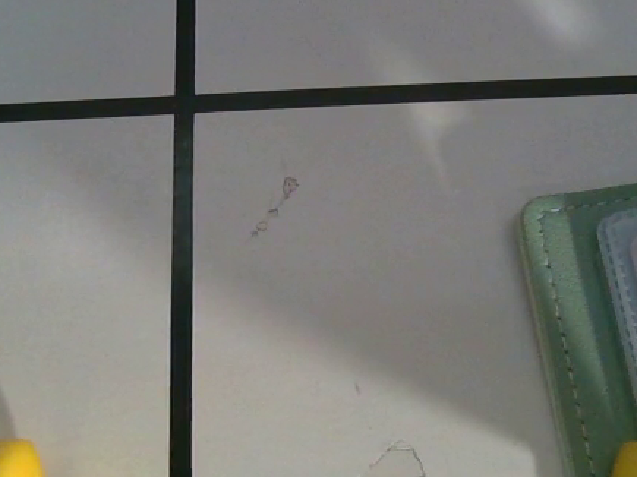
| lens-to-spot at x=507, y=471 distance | 4 inches |
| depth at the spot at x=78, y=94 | 5 inches |
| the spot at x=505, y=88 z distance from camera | 4 inches |
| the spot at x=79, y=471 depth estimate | 4 inches |
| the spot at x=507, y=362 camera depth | 4 inches |
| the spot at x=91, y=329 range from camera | 4 inches |
